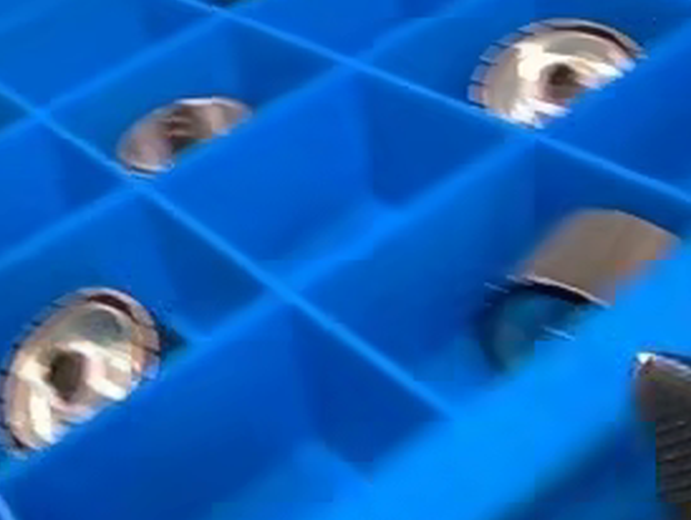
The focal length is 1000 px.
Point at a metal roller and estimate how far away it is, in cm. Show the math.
Position in the image: (596, 251)
Edge pixels: (482, 344), (640, 217)
Span in pixels = √((640 − 482)² + (344 − 217)²) = 203 px
Actual span ≈ 3.4 cm
Depth = focal length × actual span / span in pixels = 1000 × 3.4 / 203 = 16.7 cm
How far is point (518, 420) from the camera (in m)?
0.111
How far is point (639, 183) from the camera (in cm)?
16.5
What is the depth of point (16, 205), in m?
0.236
